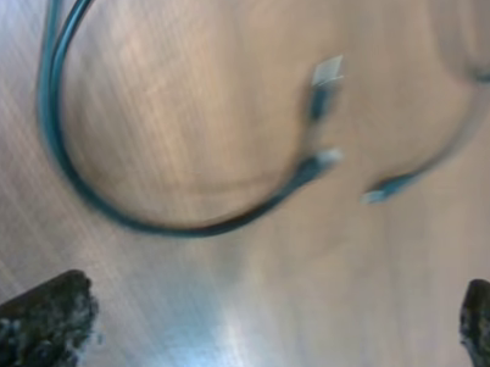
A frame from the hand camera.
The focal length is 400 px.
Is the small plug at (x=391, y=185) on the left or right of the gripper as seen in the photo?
right
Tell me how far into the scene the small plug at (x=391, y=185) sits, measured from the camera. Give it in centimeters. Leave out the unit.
28.5
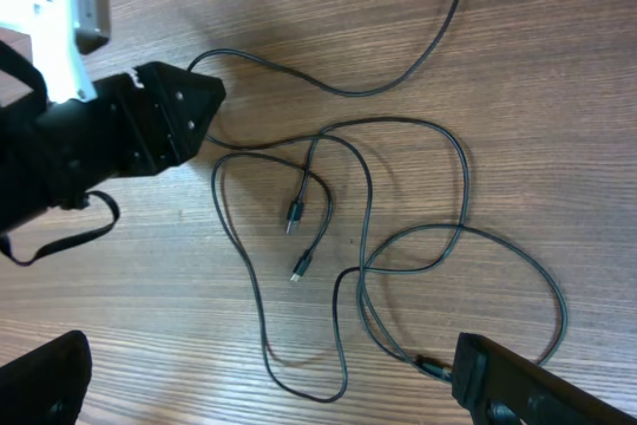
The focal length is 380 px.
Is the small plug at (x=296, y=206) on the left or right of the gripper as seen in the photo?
right
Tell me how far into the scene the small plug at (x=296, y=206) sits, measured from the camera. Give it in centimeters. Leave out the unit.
33.9
